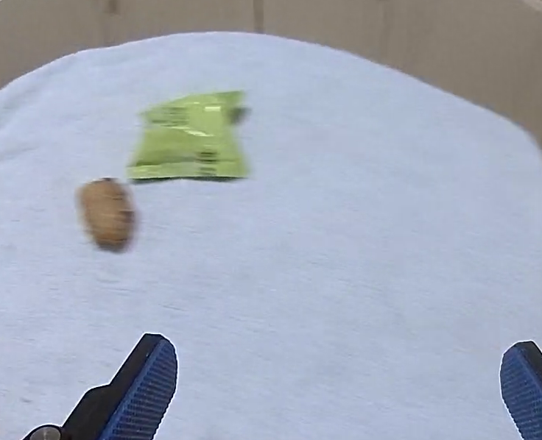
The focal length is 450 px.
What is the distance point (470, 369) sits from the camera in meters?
0.204

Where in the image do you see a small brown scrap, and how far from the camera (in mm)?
(105, 214), 256 mm

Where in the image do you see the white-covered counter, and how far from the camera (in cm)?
[372, 236], 25.9 cm

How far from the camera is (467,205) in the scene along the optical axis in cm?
26.7

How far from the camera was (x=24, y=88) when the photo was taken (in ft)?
1.231

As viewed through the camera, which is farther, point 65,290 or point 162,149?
point 162,149

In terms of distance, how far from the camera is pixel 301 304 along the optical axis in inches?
9.24

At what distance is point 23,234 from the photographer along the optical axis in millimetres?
273

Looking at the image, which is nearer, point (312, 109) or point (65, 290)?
point (65, 290)

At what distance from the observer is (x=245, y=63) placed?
0.375 m

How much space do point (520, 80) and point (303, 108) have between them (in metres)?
0.618

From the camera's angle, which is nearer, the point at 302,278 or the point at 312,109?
the point at 302,278

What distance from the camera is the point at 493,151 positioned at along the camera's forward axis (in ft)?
0.952

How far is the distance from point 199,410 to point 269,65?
10.89 inches

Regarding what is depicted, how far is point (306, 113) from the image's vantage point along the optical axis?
0.330 meters

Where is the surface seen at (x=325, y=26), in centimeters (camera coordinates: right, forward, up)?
(11.9, 103.2, 46.3)

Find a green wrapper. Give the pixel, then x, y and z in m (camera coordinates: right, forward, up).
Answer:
(190, 138), at (-0.054, 0.302, 0.054)

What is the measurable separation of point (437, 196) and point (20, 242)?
268 millimetres

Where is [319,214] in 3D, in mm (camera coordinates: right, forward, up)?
(29, 271, 3)

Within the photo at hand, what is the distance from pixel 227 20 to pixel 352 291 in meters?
1.035
